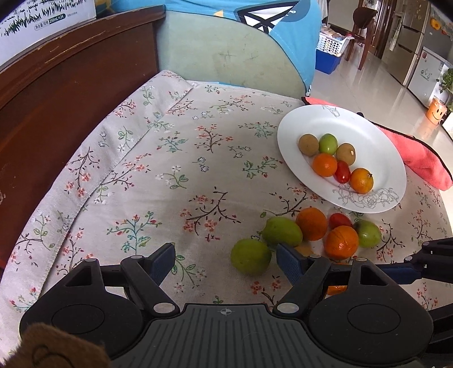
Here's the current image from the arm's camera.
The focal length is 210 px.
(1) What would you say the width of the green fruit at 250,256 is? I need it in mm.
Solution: Close to 33 millimetres.
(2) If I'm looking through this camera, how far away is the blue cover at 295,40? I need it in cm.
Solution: 29.2 centimetres, roughly.
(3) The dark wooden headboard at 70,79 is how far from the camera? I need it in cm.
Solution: It's 17.0 centimetres away.
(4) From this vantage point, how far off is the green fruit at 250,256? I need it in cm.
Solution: Around 16.1 centimetres.
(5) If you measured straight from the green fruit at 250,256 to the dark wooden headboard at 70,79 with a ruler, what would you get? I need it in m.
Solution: Somewhere around 0.275 metres.
